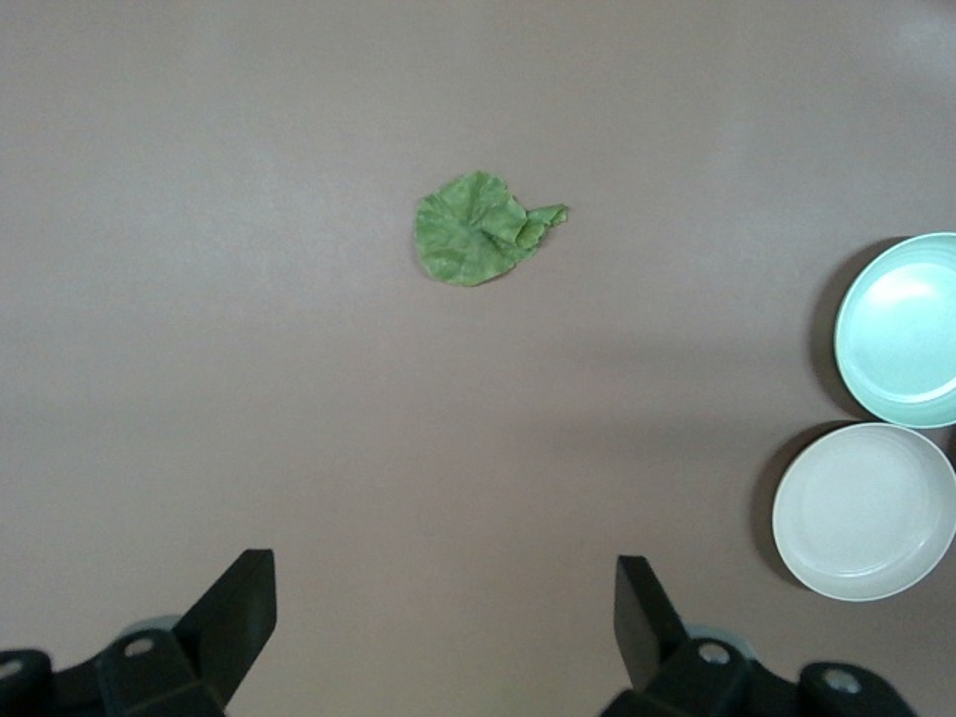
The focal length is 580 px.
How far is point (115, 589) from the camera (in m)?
0.637
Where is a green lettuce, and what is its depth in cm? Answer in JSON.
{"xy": [475, 232], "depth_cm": 57.8}
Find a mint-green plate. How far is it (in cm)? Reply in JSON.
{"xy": [894, 342], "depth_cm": 59.6}
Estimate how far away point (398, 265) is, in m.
0.590
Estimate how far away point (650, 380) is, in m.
0.608
